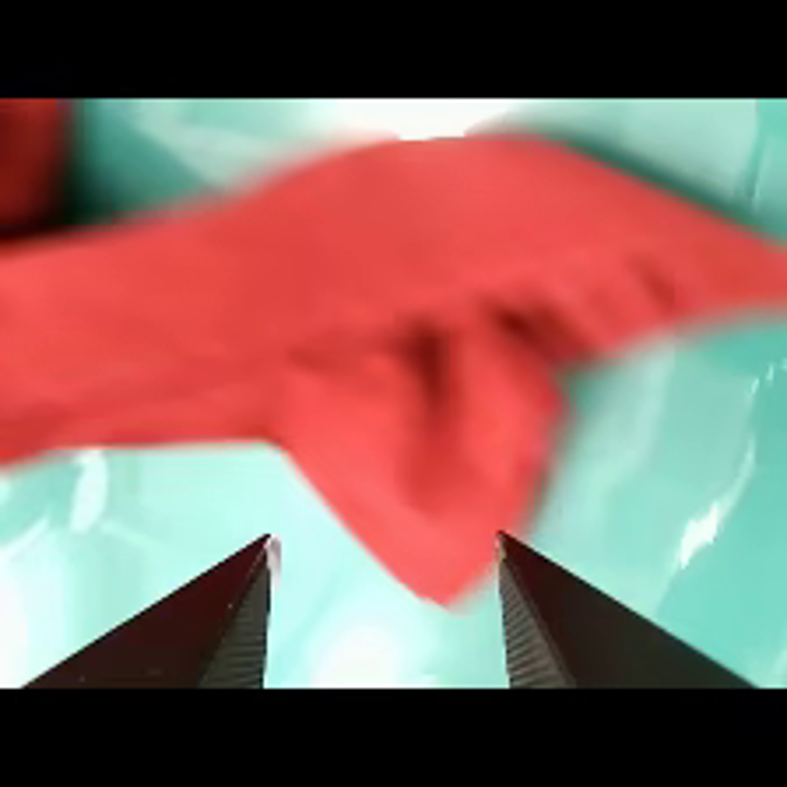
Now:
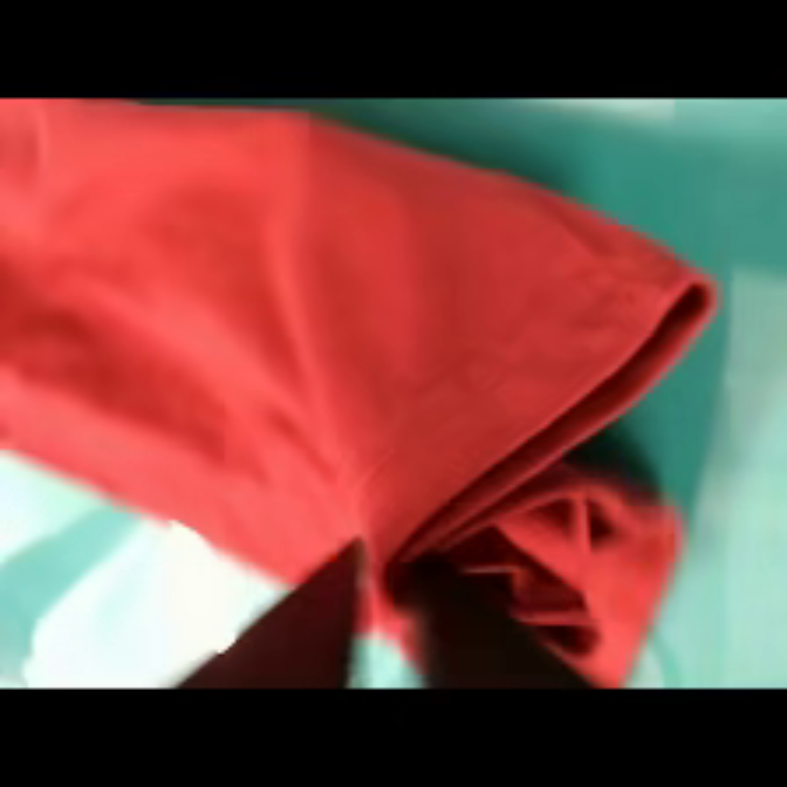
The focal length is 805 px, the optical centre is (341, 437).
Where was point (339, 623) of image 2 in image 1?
on the gripper
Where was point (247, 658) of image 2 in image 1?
on the gripper
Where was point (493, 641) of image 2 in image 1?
on the gripper
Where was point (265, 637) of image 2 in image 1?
on the gripper
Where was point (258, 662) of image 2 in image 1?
on the gripper
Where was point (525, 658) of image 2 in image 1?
on the gripper
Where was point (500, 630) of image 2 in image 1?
on the gripper
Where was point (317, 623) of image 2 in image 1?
on the gripper
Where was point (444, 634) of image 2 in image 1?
on the gripper
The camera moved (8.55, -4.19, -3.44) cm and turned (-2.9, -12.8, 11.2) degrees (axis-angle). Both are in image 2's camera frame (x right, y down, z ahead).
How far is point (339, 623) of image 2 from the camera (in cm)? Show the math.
Same point in image 1: it moves with the camera, so can't triangulate
Depth ≈ 12.9 cm
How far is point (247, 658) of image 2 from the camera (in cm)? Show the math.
Same point in image 1: it moves with the camera, so can't triangulate
Depth ≈ 11.3 cm
